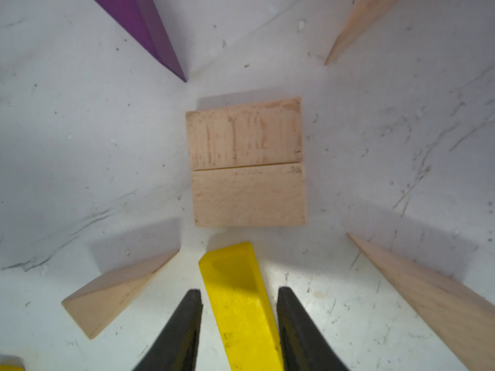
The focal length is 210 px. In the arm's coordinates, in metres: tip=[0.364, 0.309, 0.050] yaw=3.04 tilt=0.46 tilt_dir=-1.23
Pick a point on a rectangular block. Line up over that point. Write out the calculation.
Rectangular block: at (251, 134)
Spot straight below the gripper: (245, 281)
Gap right in the picture ≈ 0.003 m
Gap up in the picture ≈ 0.073 m
Picture right, in the arm's axes = (cos(yaw), sin(yaw)) = (cos(3.04), sin(3.04)) = (-0.995, 0.101)
Picture up, in the arm's axes = (-sin(yaw), cos(yaw)) = (-0.101, -0.995)
Move = gap right × picture right + gap up × picture up = 0.003 × (-0.995, 0.101) + 0.073 × (-0.101, -0.995) = (-0.010, -0.072) m
New position = tip + move = (0.364, 0.309) + (-0.010, -0.072) = (0.354, 0.237) m
Distance to move = √((-0.010)² + (-0.072)²) = 0.073 m
Lined up before moving (within 0.02 m)? 0.073 ≥ 0.02, so no
